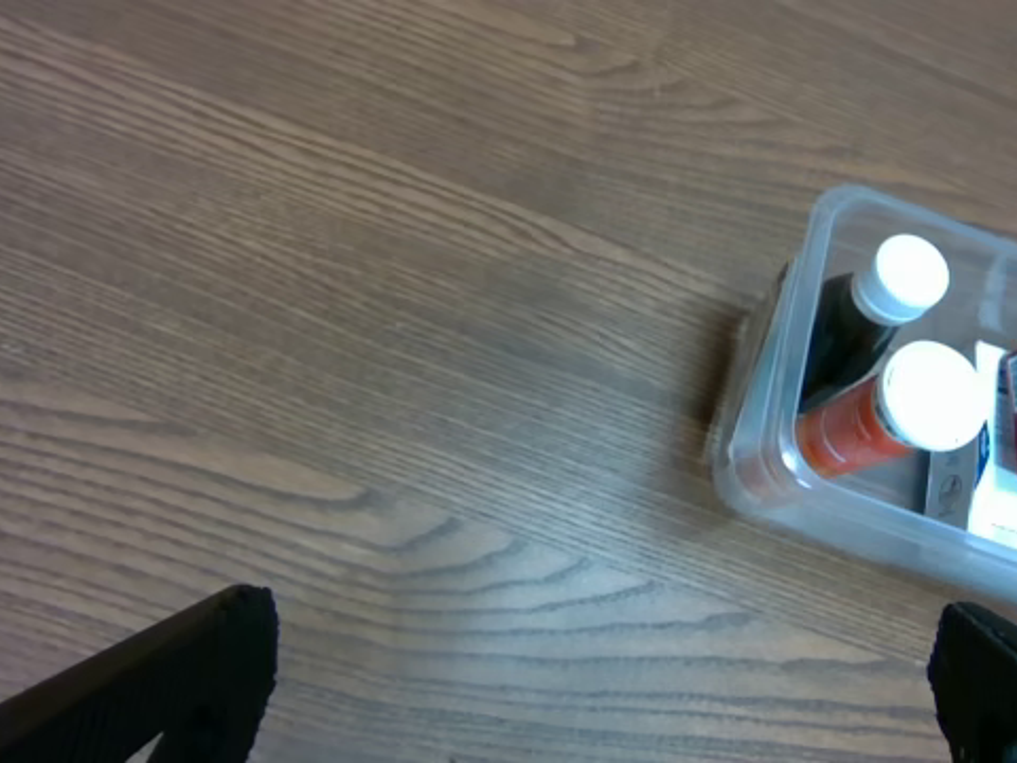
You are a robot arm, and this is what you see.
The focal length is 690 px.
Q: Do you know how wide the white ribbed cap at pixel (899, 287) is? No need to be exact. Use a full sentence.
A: In reality, the white ribbed cap at pixel (899, 287) is 0.03 metres wide.
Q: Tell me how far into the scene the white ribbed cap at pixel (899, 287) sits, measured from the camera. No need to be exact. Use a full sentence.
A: Relative to the camera, the white ribbed cap at pixel (899, 287) sits at a depth of 0.25 metres.
